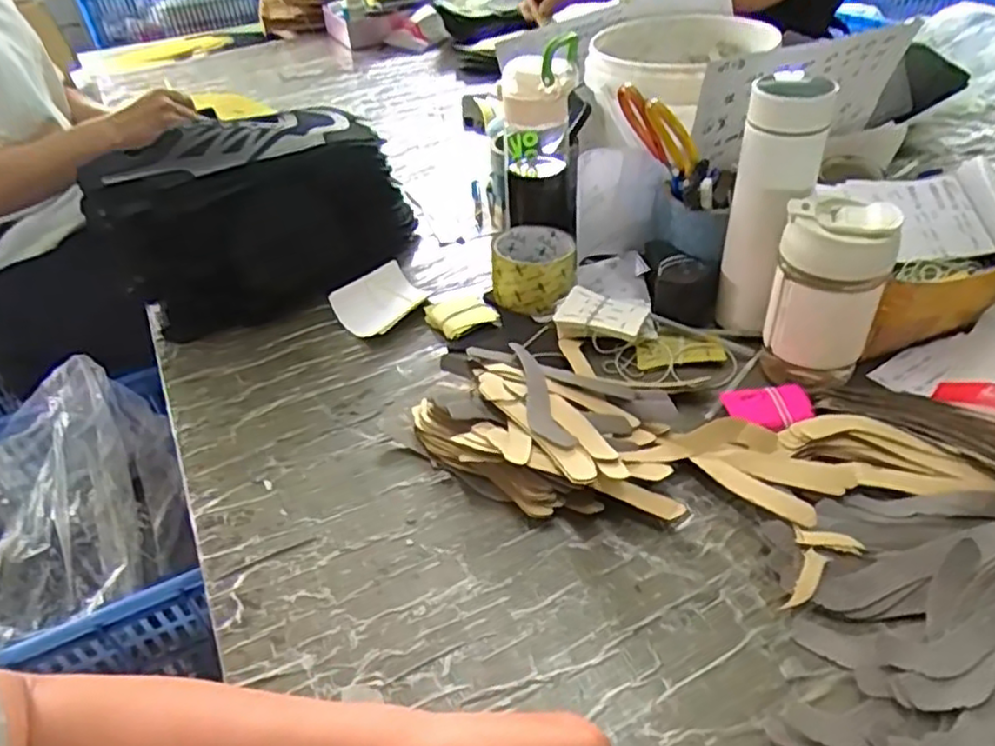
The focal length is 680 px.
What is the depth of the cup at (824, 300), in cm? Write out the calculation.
Opposite edges: (844, 196), (808, 385)
Physical size ≈ 15.8 cm
Size in the image = √((844 - 808)² + (385 - 196)²) = 192 px
Distance = focal length × physical size / size in the image = 680 × 15.8 / 192 = 56.0 cm
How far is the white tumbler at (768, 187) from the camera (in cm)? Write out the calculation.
Opposite edges: (798, 70), (746, 335)
Physical size ≈ 24.1 cm
Size in the image = √((798 - 746)² + (335 - 70)²) = 270 px
Distance = focal length × physical size / size in the image = 680 × 24.1 / 270 = 60.7 cm
